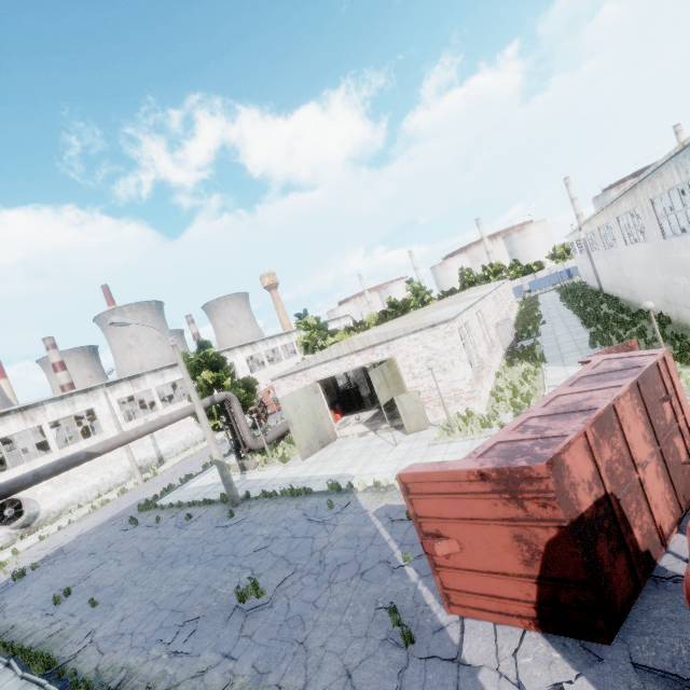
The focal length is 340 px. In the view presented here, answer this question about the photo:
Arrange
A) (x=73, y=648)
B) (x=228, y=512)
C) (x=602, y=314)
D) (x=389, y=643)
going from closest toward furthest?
(x=389, y=643) < (x=73, y=648) < (x=228, y=512) < (x=602, y=314)

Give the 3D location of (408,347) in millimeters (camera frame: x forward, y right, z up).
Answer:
(18344, 3353, -143)

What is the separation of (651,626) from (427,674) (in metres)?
3.72

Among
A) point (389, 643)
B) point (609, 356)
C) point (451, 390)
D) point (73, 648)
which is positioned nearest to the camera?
point (389, 643)

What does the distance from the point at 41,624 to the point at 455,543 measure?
16.2 meters

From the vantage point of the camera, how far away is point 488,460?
6.04m

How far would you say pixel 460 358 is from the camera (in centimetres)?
1717

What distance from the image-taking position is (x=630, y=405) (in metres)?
6.89

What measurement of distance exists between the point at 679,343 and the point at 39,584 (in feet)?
106

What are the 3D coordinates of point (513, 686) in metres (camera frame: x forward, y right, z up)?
(5.40, 2.64, -5.34)

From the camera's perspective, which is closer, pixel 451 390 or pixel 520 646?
pixel 520 646

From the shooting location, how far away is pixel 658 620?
18.2ft

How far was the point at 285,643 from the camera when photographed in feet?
25.8

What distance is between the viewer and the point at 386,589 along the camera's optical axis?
27.0 feet

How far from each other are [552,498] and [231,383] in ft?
71.7

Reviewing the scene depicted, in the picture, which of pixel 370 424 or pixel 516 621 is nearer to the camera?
pixel 516 621

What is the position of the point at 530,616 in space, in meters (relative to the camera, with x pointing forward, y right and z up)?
(6.06, 3.27, -4.76)

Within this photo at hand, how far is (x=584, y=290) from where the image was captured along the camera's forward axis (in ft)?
151

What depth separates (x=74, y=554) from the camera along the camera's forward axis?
19.0 metres

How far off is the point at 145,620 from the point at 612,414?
1402 centimetres

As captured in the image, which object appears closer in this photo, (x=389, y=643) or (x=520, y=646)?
(x=520, y=646)

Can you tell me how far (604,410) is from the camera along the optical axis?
635cm

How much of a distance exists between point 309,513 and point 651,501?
10.6 meters
